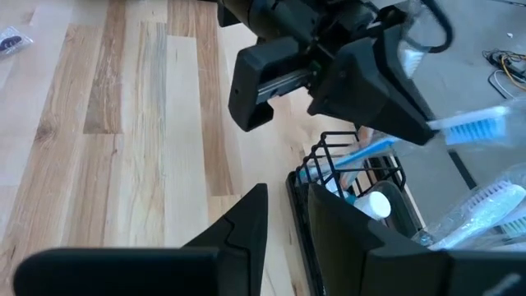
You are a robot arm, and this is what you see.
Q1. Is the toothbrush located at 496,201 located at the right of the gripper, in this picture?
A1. Yes

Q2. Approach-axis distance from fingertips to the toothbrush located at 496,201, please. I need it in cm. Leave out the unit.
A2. 3.1

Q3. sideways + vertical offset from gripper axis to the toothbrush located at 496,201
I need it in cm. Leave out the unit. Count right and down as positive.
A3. 11.8, 2.2

